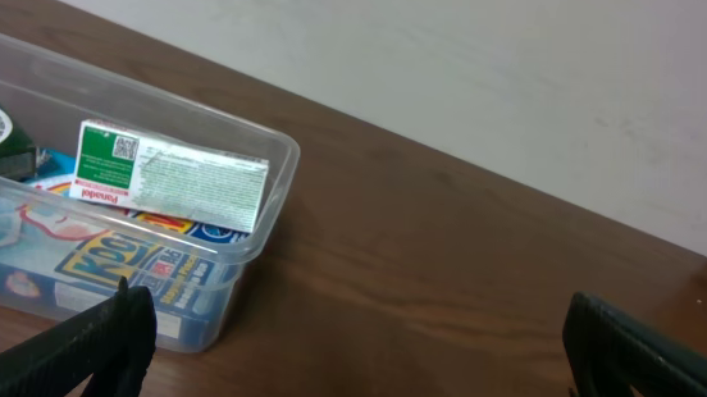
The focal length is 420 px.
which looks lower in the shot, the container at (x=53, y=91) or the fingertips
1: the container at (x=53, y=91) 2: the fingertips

2

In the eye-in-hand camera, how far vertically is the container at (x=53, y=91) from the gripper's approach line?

up 0.3 centimetres

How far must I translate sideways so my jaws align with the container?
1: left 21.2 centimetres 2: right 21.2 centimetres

1

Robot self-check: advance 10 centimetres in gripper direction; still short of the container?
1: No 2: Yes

2

